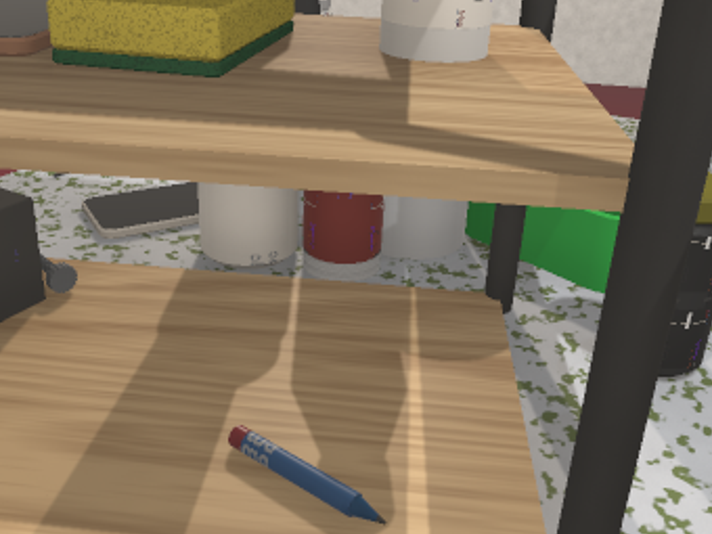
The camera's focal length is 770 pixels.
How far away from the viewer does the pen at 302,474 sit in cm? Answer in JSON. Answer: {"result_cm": 34.8}
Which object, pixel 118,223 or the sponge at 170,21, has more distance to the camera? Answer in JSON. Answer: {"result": "pixel 118,223"}
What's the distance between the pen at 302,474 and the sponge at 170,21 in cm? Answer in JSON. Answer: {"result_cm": 20.2}
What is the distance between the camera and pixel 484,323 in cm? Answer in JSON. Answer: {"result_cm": 49.1}
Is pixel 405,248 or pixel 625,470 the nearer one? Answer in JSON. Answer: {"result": "pixel 625,470"}
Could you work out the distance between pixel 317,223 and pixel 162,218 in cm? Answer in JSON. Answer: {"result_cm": 15.1}
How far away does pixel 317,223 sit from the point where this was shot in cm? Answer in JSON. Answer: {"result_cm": 53.6}
